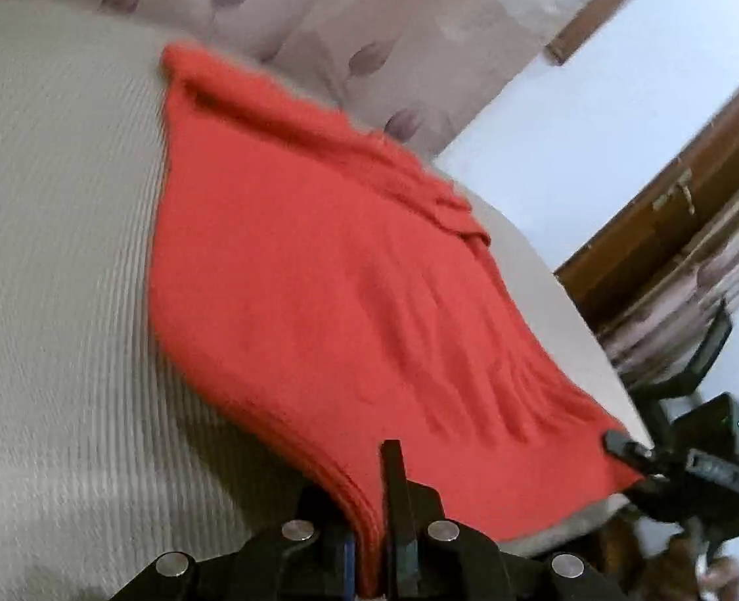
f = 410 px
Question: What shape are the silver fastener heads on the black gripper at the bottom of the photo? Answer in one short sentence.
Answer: They are round.

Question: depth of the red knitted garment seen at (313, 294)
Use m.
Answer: 0.214 m

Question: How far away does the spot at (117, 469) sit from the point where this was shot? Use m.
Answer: 0.096 m

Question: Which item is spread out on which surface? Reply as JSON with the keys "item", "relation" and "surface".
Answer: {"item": "red cloth", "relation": "on", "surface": "beige ribbed surface"}

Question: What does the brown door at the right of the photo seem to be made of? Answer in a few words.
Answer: Brown wood

